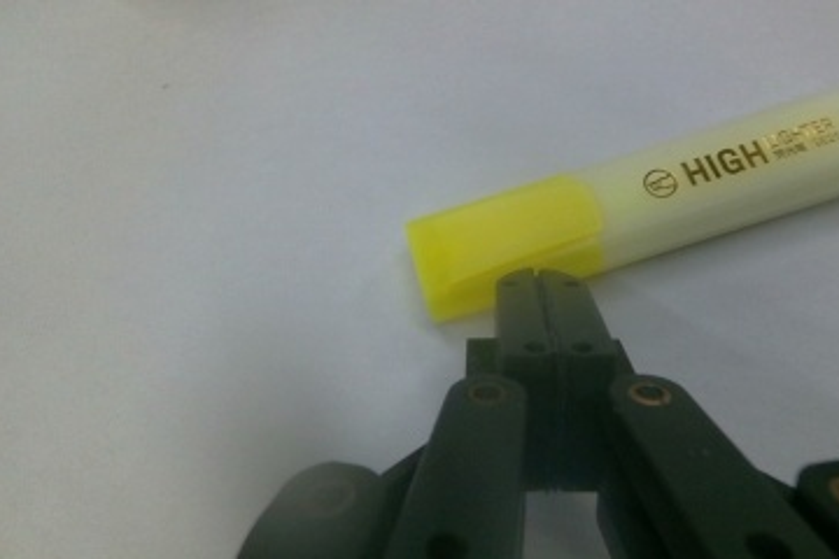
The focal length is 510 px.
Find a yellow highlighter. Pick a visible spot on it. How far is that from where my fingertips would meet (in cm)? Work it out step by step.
Where the fingertips would meet: at (531, 308), depth ≈ 11.2 cm
Yellow highlighter: at (588, 220), depth ≈ 10.9 cm
Ahead = object depth - fingertip depth = 10.9 - 11.2 = -0.3 cm
Right of the fingertips ≈ 1.2 cm
Down from the fingertips ≈ -1.9 cm
Total distance = √(ahead² + right² + down²) = √((-0.3)² + 1.2² + (-1.9)²) = 2.3 cm
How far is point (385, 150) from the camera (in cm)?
13.5
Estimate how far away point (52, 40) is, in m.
0.15
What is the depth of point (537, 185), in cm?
11.4
